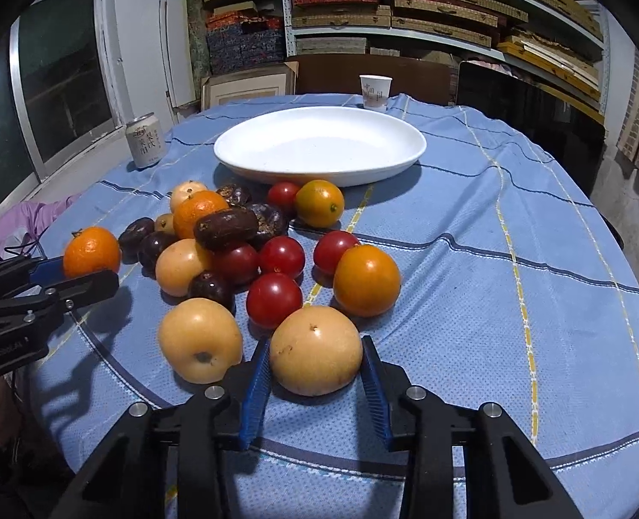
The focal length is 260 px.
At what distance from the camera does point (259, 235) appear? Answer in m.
Depth: 0.181 m.

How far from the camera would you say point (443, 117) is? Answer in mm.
Somewhere near 497 mm.

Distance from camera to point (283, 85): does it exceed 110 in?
no

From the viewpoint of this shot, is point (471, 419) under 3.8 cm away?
no

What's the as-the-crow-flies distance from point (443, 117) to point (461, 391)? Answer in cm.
Straight line: 59.4 cm.

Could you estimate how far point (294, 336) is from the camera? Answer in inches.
It's 4.0 in away.

